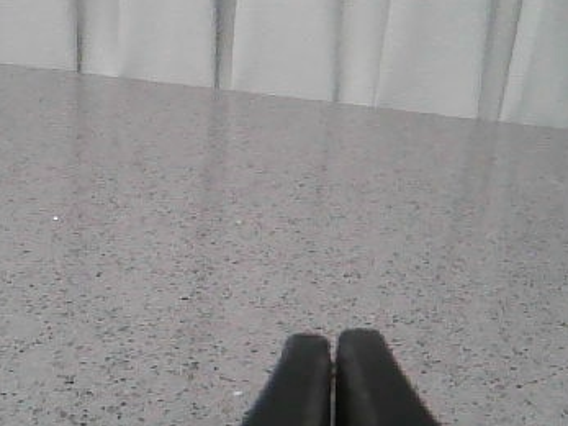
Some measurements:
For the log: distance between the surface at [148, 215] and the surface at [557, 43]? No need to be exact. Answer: Close to 438 millimeters.
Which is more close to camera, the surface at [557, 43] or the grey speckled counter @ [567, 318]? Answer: The grey speckled counter @ [567, 318] is closest.
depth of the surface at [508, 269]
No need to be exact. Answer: Depth: 460 millimeters.
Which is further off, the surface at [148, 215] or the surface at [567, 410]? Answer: The surface at [148, 215], it's more distant.
